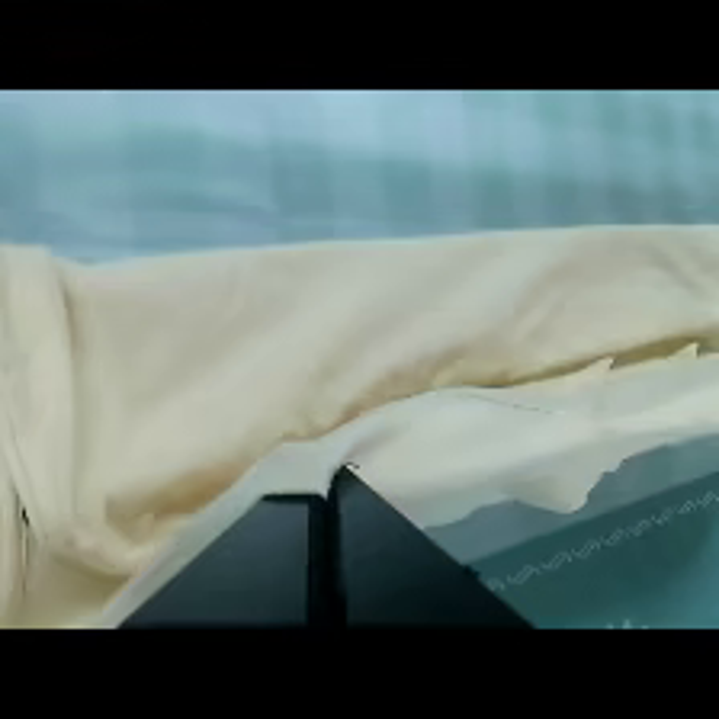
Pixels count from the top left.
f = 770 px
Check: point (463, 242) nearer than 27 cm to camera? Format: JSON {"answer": false}
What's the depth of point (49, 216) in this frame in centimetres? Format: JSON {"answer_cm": 32.2}
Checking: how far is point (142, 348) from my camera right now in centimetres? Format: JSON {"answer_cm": 33.7}
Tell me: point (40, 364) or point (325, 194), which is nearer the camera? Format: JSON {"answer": "point (40, 364)"}
